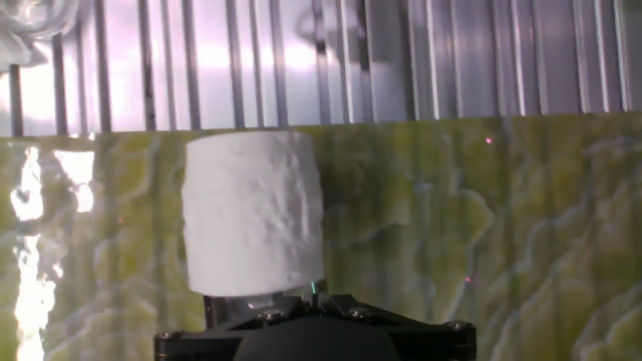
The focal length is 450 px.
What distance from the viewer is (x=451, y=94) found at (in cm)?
42.3

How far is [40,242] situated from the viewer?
0.41m

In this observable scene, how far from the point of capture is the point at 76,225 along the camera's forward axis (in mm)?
410

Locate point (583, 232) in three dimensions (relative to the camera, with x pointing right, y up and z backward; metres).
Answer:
(0.239, -0.051, -0.419)

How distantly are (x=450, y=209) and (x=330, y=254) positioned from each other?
0.12 metres

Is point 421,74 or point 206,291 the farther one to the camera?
point 421,74

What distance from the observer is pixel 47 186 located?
41.1 centimetres

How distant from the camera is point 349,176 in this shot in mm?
417

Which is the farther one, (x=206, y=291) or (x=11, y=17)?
(x=11, y=17)

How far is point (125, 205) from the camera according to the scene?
41.2 centimetres

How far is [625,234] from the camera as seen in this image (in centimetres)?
42.0

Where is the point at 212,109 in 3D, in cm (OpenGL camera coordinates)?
(-10.3, 6.2, -41.9)

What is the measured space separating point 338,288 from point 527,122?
0.23m

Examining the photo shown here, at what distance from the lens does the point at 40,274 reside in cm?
40.9

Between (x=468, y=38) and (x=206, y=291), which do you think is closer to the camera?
(x=206, y=291)

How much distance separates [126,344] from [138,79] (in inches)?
9.44

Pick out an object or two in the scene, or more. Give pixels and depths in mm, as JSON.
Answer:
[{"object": "ribbed metal table", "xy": [300, 60], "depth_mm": 421}, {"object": "roll", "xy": [254, 212], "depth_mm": 300}, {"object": "green marbled mat", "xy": [482, 231], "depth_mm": 418}]

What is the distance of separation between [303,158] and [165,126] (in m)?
0.17
